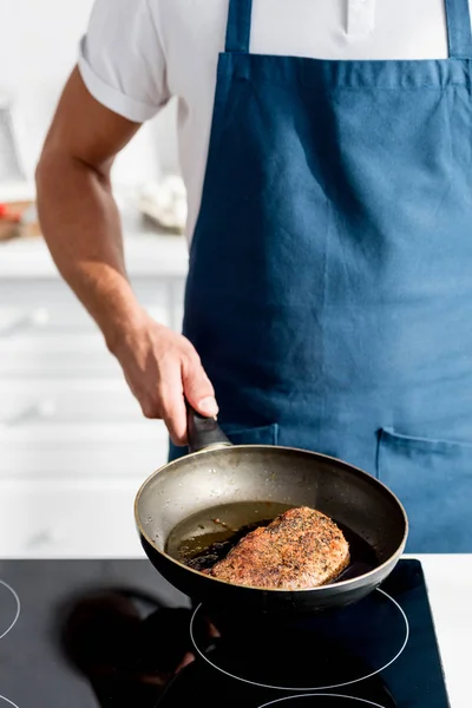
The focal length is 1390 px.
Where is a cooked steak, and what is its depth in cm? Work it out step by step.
Location: (287, 552)
Edges: (204, 571), (345, 539)
Apparent span = √((345 - 204)² + (571 - 539)²) = 145 px
Actual span ≈ 13.1 cm
Depth = focal length × actual span / apparent span = 1390 × 13.1 / 145 = 125.6 cm
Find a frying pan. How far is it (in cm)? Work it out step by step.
Location: (274, 485)
Edges: (137, 495), (406, 535)
Apparent span = √((406 - 137)² + (535 - 495)²) = 272 px
Actual span ≈ 26.7 cm
Depth = focal length × actual span / apparent span = 1390 × 26.7 / 272 = 136.4 cm
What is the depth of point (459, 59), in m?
1.496
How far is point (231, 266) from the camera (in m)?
1.584
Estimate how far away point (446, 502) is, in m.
1.640
